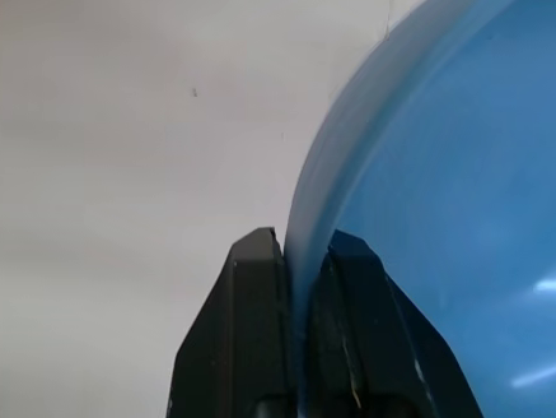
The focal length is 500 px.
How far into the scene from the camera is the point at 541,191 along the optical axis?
12.6 centimetres

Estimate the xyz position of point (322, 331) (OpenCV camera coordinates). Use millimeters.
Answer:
(6, 16, 68)

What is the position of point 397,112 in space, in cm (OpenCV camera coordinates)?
(1.5, -1.2, 6.3)

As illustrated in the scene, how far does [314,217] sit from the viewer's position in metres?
0.07

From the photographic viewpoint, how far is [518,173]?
0.12 m

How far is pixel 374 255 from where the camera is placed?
78 mm

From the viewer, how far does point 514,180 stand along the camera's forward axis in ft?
0.40

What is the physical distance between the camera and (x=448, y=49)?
6.1cm

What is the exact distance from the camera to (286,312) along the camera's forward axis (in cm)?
6.8

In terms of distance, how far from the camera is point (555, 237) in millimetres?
133

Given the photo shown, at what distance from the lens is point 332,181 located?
0.227 ft

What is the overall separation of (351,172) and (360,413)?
0.03 meters

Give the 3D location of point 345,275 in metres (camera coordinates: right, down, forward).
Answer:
(0.010, 0.010, 0.074)

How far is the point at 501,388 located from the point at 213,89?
136 millimetres

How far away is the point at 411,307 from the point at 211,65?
5.64 inches
